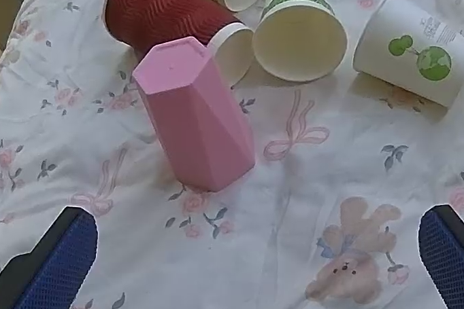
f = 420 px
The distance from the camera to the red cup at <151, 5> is 346 mm.
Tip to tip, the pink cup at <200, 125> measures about 109 mm.
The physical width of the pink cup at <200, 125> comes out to 56 mm.
